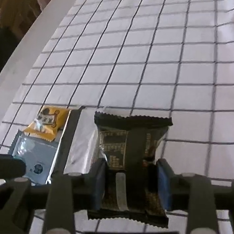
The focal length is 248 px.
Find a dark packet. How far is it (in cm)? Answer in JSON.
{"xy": [130, 145], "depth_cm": 13.1}
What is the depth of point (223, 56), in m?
0.30
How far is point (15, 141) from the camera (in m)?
0.29
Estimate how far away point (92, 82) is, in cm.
34.2
